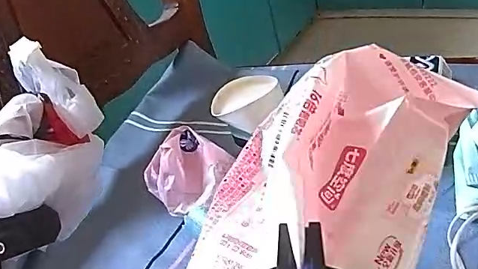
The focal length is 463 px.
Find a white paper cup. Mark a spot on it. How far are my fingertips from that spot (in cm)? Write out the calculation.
Where the fingertips would meet: pixel (306, 248), depth ≈ 12.9 cm
White paper cup: pixel (245, 96), depth ≈ 32.6 cm
Ahead = object depth − fingertip depth = 32.6 − 12.9 = 19.7 cm
Right of the fingertips ≈ -4.1 cm
Down from the fingertips ≈ -5.4 cm
Total distance = √(ahead² + right² + down²) = √(19.7² + (-4.1)² + (-5.4)²) = 20.8 cm
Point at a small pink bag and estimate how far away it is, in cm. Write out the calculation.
Location: (185, 171)
Opposite edges: (165, 207), (208, 139)
Apparent span = √((208 − 165)² + (207 − 139)²) = 80 px
Actual span ≈ 5.9 cm
Distance from the camera = focal length × actual span / apparent span = 463 × 5.9 / 80 = 34.1 cm
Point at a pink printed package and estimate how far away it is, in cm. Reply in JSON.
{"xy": [331, 174], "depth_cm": 13.0}
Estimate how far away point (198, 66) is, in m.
0.546
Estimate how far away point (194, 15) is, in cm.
55.8
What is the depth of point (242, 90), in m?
0.335
